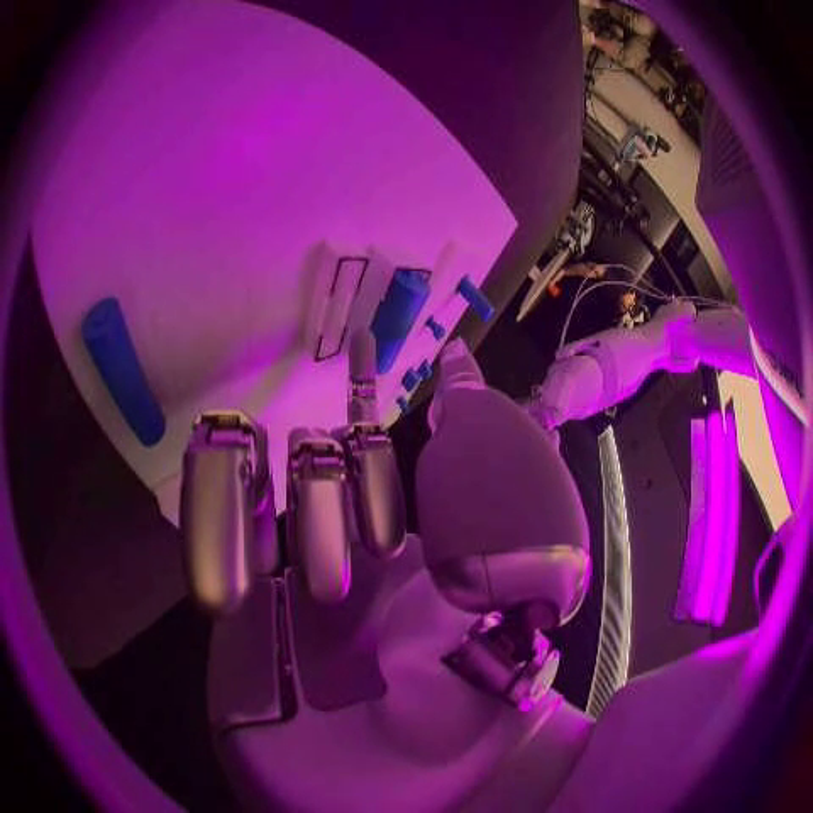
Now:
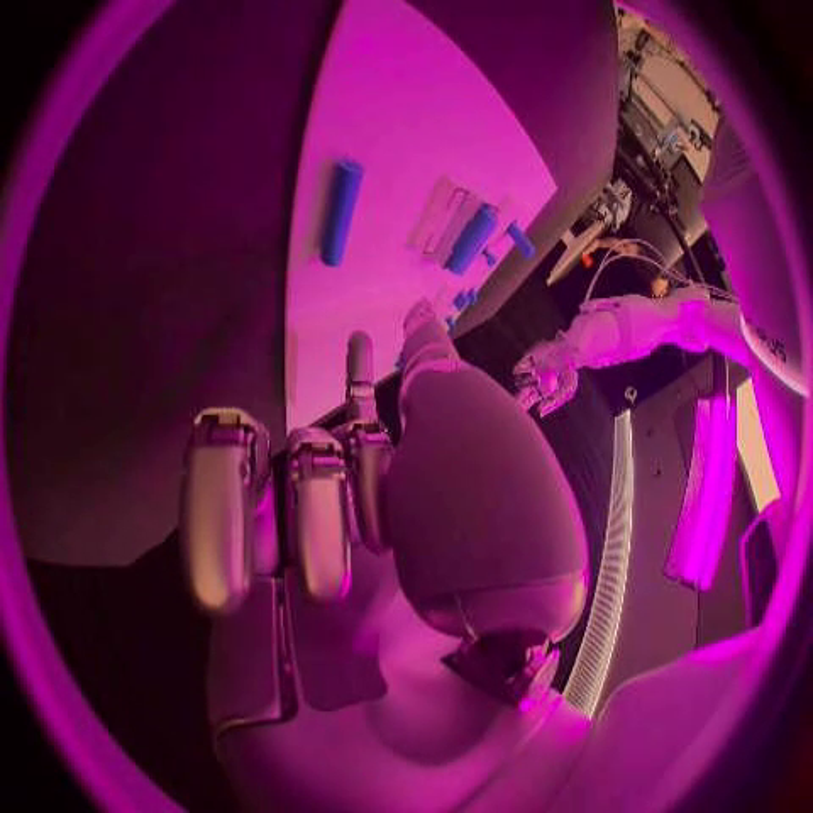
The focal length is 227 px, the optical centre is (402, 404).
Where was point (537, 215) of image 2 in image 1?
[495, 262]
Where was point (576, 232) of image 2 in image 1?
[542, 266]
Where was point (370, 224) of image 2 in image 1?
[209, 355]
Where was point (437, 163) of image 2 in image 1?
[298, 227]
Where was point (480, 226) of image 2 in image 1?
[398, 305]
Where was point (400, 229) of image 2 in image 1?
[269, 341]
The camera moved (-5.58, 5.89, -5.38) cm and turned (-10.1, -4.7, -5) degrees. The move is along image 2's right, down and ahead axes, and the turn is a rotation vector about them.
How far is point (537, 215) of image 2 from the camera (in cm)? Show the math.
In image 1: (495, 262)
Lens distortion: too large to triangulate
Estimated depth ≈ 30.1 cm
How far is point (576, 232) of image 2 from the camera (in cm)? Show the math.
In image 1: (542, 266)
Lens distortion: too large to triangulate
Estimated depth ≈ 111.9 cm
